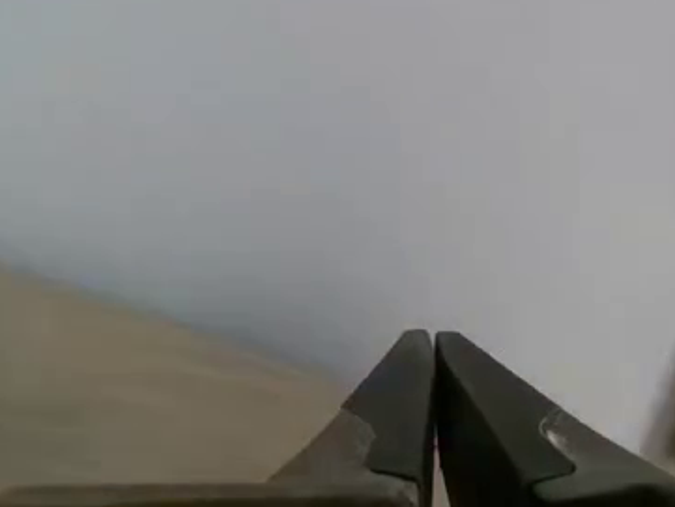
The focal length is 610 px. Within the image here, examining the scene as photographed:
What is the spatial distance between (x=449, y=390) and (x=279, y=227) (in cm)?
10.5

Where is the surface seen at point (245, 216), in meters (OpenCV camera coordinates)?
(-0.026, -0.011, 0.179)

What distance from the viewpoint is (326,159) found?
18.6 cm

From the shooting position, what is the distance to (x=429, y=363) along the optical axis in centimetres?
9.0

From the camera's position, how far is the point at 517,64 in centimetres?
20.5

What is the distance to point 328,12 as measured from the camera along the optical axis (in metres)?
0.182

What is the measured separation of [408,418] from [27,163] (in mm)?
132

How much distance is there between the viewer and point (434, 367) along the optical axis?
0.090 m

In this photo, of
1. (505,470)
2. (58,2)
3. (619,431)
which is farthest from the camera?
(619,431)

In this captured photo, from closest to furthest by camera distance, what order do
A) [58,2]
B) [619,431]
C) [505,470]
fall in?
1. [505,470]
2. [58,2]
3. [619,431]

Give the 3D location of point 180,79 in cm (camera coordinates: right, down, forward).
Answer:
(-4.3, -4.8, 17.0)

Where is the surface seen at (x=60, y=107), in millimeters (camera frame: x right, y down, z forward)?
(-72, -38, 162)

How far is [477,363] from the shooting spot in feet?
0.291

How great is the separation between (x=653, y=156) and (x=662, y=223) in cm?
2.7

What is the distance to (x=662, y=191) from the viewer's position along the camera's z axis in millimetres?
231

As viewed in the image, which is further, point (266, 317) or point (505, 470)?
point (266, 317)

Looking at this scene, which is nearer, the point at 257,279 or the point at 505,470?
the point at 505,470

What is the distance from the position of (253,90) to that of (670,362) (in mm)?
195

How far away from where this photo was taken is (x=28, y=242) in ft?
0.531

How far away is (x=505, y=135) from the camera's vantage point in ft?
0.674

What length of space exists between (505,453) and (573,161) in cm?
17.5

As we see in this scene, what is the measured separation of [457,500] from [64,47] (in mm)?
145
